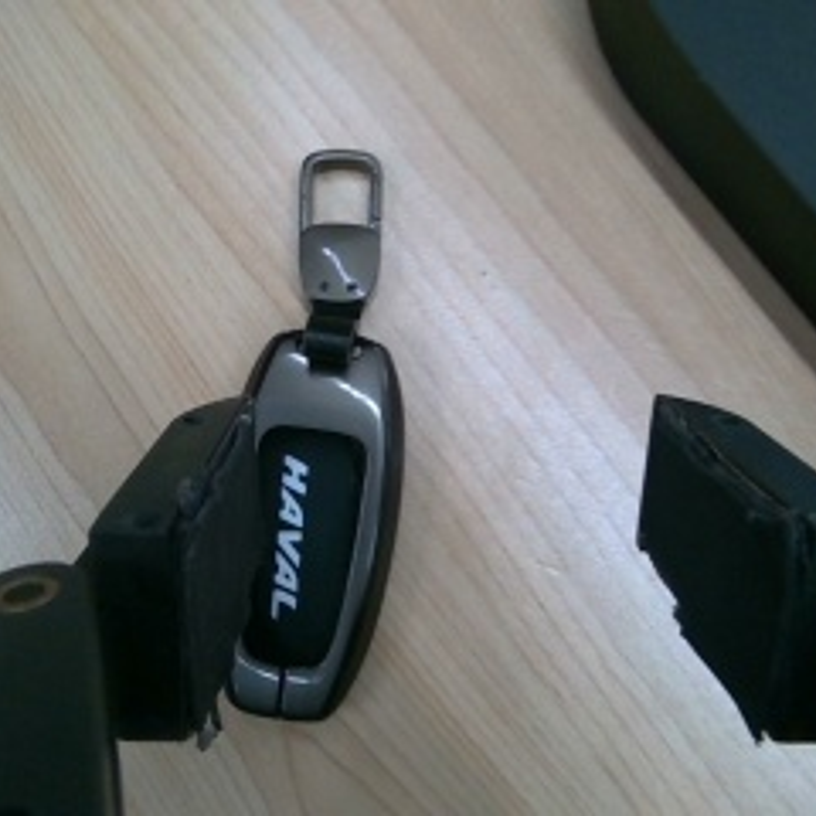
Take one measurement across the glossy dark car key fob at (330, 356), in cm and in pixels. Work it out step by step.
True size ≈ 14.1 cm
Edge pixels: (305, 720), (344, 153)
Apparent size = √((344 − 305)² + (720 − 153)²) = 568 px
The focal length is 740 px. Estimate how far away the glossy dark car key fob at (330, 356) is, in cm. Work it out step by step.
Depth = focal length × true size ÷ apparent size = 740 × 14.1 ÷ 568 = 18.4 cm
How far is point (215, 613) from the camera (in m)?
0.08
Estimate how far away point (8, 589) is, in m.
0.07
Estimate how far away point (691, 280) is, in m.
0.19
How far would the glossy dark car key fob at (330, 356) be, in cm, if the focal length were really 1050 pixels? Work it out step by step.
Depth = focal length × true size ÷ apparent size = 1050 × 14.1 ÷ 568 = 26.1 cm
